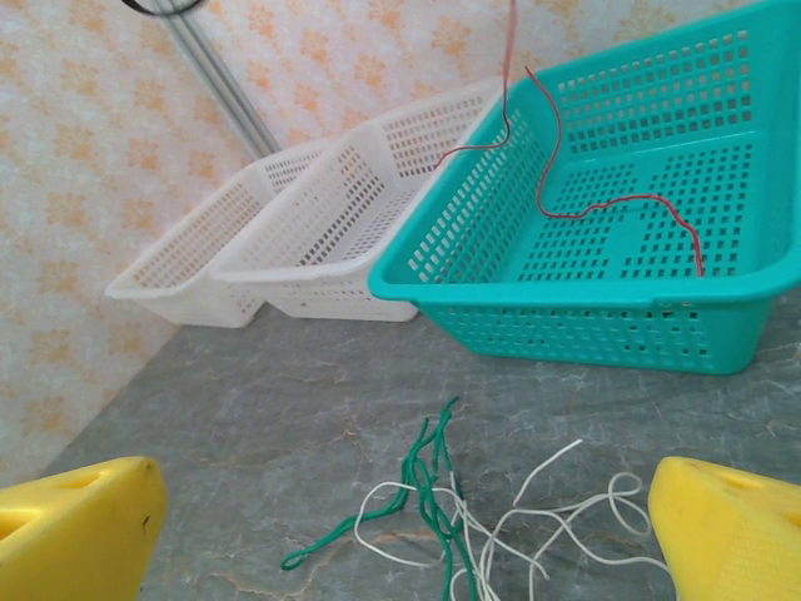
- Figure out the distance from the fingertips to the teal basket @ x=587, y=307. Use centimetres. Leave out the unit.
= 17.9
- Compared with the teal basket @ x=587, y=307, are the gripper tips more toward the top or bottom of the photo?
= bottom
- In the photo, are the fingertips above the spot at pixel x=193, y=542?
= yes
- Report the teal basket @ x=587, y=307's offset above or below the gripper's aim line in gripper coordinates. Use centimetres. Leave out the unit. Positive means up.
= -3.9
